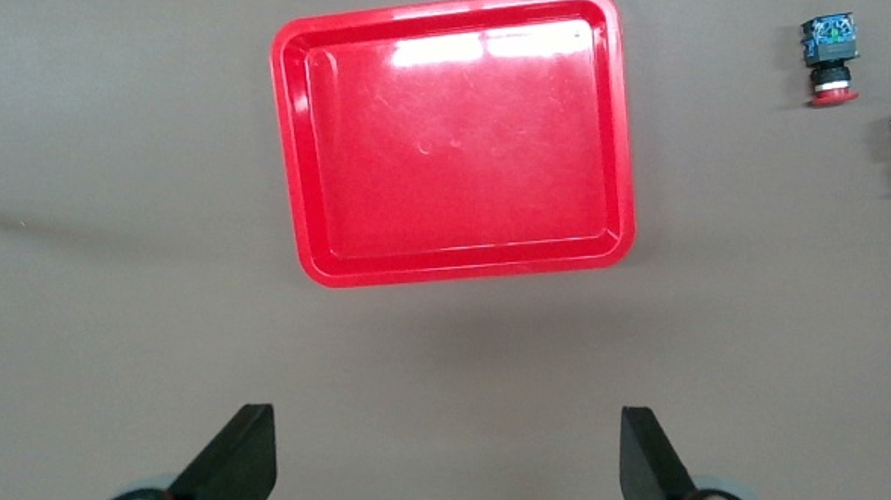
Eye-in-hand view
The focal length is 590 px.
Is the gap between the fingertips and the red tray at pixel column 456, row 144 smaller than 0.9 m? Write 1 for yes and 0 for no. -> 1
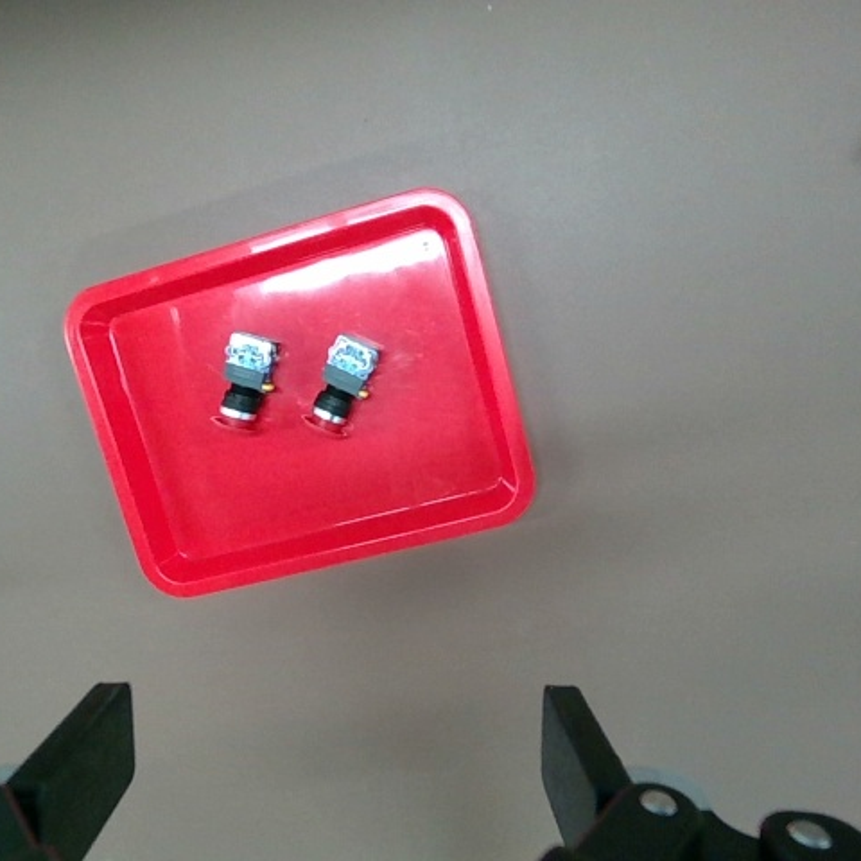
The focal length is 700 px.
Is the gap between the fingertips and the red tray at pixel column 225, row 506 smaller than 0.2 m? Write 1 for yes and 0 for no. -> 0
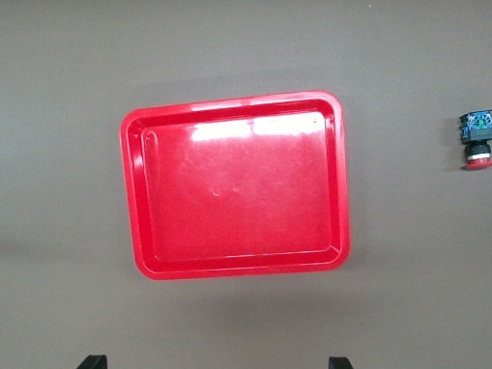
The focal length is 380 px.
Is the gap between the fingertips and the red tray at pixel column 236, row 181 smaller than 0.9 m? Write 1 for yes and 0 for no. -> 1
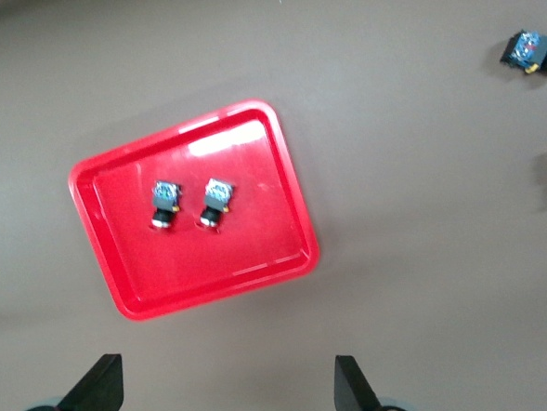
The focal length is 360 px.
Is the gap between the fingertips and the red tray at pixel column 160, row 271 smaller than 0.6 m? Write 1 for yes and 0 for no. -> 1
